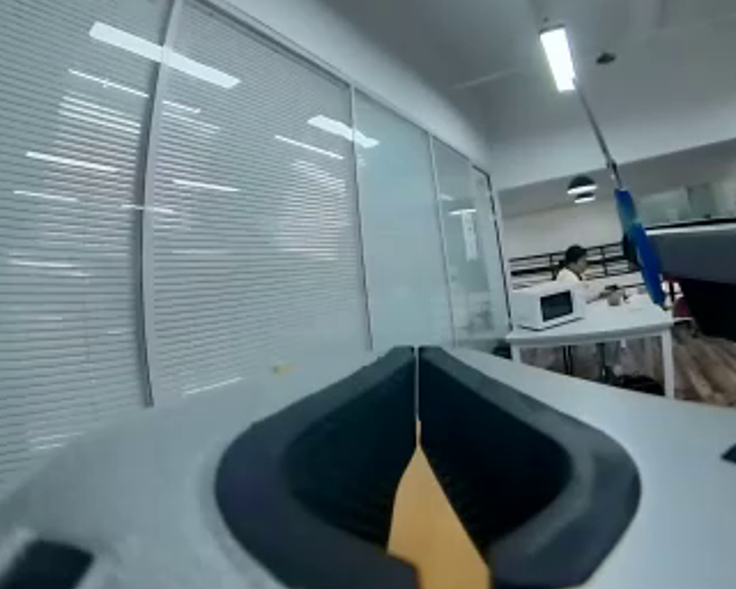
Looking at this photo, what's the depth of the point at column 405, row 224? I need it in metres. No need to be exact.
approx. 2.17 metres
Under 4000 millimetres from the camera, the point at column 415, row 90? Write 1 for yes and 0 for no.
1
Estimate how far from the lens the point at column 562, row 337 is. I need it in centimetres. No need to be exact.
approx. 180 centimetres
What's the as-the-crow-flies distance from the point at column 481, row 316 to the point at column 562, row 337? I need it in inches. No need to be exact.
approx. 55 inches
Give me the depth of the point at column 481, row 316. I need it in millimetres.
approx. 3192 millimetres
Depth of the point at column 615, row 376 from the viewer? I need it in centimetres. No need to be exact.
approx. 248 centimetres
